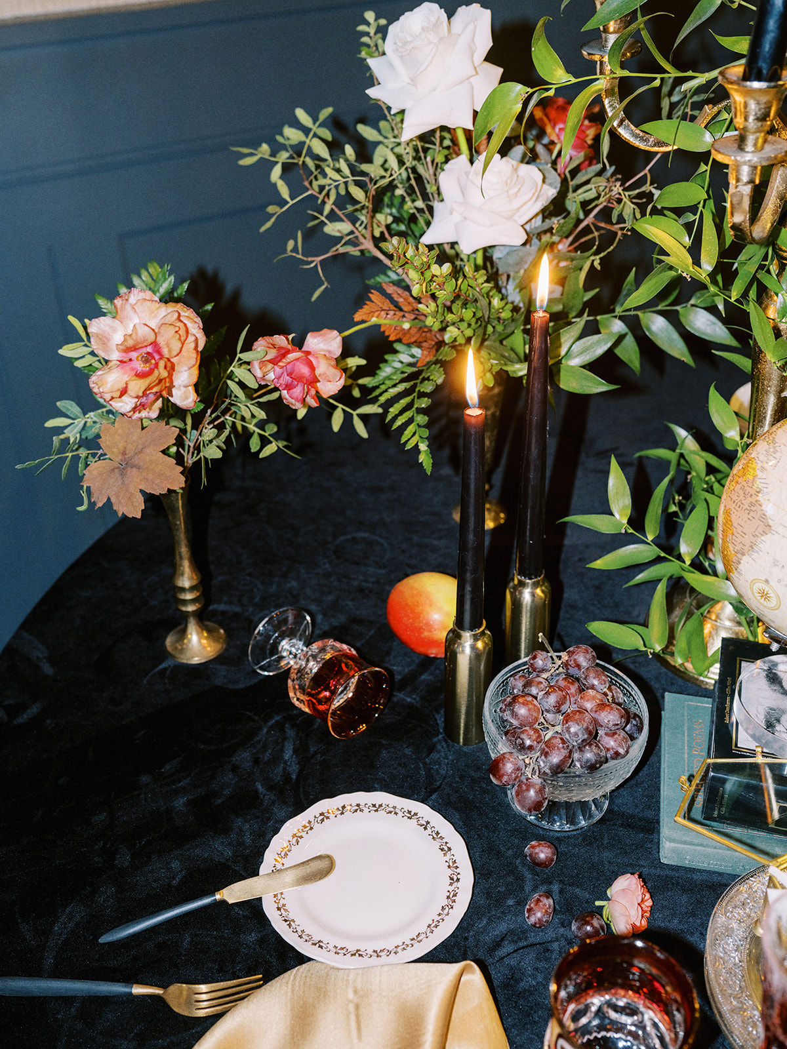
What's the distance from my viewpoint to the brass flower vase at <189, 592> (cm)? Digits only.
127.0
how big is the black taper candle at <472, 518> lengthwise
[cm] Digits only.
21.4
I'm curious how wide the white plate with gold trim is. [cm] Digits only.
16.6
